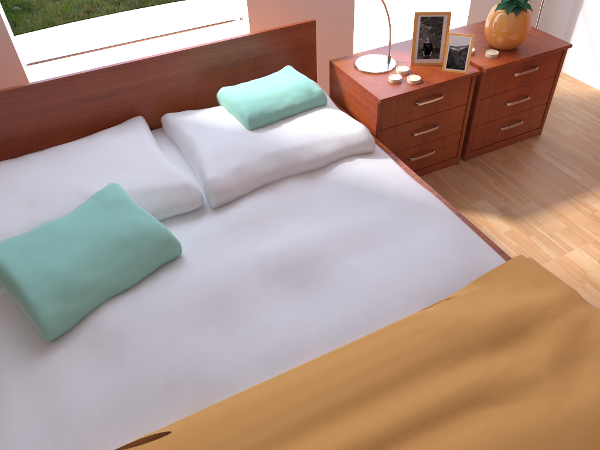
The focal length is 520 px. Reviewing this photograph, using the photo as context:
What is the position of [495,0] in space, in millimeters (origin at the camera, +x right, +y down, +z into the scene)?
(1015, -1165, 2700)

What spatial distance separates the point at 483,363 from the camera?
1123 millimetres

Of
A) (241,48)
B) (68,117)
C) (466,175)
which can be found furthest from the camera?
(466,175)

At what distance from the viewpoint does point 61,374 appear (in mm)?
1170

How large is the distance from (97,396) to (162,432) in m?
0.20

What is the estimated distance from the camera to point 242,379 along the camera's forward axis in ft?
3.78

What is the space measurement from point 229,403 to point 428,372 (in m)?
0.43

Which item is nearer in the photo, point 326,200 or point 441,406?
point 441,406

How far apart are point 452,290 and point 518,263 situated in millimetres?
187

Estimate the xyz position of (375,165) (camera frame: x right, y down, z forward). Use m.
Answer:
(0.25, -0.20, 1.71)

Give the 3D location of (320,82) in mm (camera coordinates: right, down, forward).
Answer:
(101, -693, 2524)

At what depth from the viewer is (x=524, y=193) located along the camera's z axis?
81.5 inches

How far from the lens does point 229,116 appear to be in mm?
1843

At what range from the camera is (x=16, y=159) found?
173cm

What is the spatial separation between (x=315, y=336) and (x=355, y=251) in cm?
31

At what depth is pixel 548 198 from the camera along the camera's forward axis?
6.70 feet

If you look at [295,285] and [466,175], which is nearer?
[295,285]

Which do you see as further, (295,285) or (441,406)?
(295,285)

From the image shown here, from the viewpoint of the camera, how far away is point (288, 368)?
1.16m

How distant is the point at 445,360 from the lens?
1.13 meters

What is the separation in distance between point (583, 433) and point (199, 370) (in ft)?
2.61

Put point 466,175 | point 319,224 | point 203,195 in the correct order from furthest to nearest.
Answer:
point 466,175
point 203,195
point 319,224

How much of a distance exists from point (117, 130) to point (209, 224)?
570 millimetres
